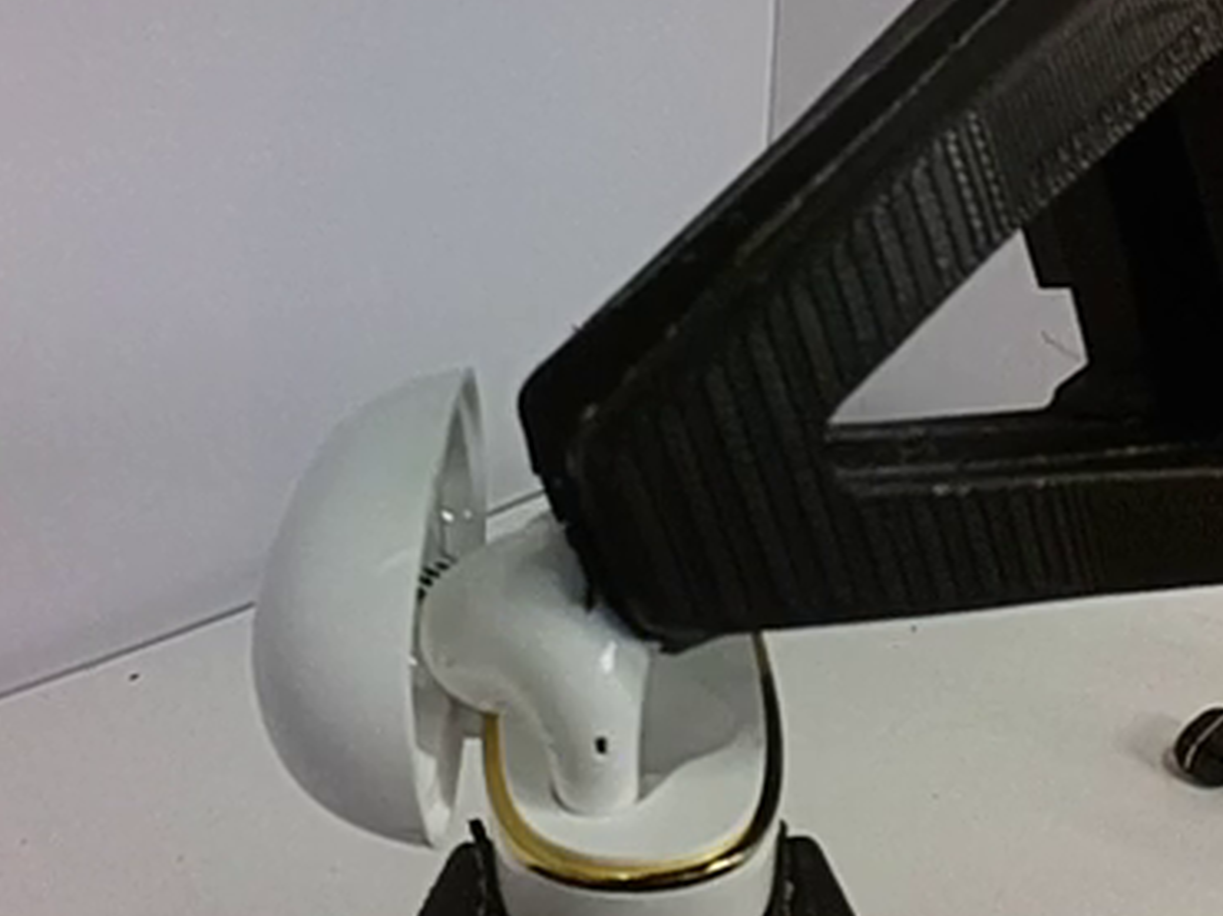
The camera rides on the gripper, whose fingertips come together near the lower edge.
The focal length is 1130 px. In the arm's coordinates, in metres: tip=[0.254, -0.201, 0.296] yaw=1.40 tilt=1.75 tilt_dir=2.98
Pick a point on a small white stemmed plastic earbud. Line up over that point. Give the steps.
Small white stemmed plastic earbud: pixel (556, 702)
Where the gripper would land: (635, 892)
Offset right in the picture ≈ -0.006 m
Offset up in the picture ≈ -0.015 m, after correcting for the viewing angle (in raw pixels, the point is above the landing spot)
Picture right, in the arm's axes = (cos(yaw), sin(yaw)) = (cos(1.40), sin(1.40)) = (0.170, 0.985)
Picture up, in the arm's axes = (-sin(yaw), cos(yaw)) = (-0.985, 0.170)
Move = offset right * picture right + offset up * picture up = -0.006 * (0.170, 0.985) + (-0.015) * (-0.985, 0.170) = (0.014, -0.008) m
New position = tip + move = (0.254, -0.201) + (0.014, -0.008) = (0.268, -0.209) m
Distance to move = sqrt(0.014^2 + (-0.008)^2) = 0.016 m
Lined up before the move (within 0.02 m)? 0.016 < 0.02, so yes
